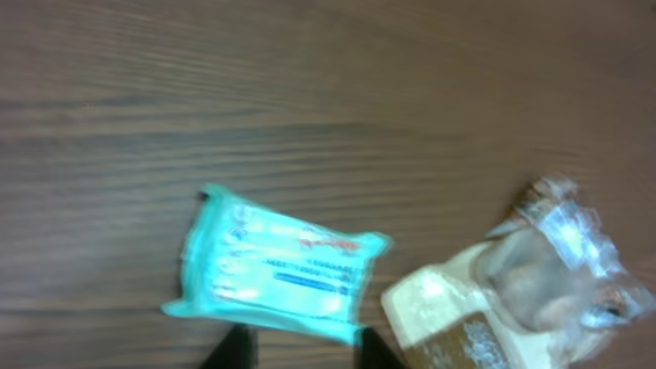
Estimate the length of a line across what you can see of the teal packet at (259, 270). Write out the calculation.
True span ~ 12.5 cm
Endpoints: (185, 248), (360, 300)
Apparent span = sqrt((360 - 185)**2 + (300 - 248)**2) = 183 px
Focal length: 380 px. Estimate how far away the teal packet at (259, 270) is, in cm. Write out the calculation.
Distance from the camera = focal length * true span / apparent span = 380 * 12.5 / 183 = 26.0 cm
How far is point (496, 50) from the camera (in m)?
0.383
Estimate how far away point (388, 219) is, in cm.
29.1
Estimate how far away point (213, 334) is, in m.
0.225
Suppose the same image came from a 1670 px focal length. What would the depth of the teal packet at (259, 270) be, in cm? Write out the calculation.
Distance from the camera = focal length * true span / apparent span = 1670 * 12.5 / 183 = 114.1 cm
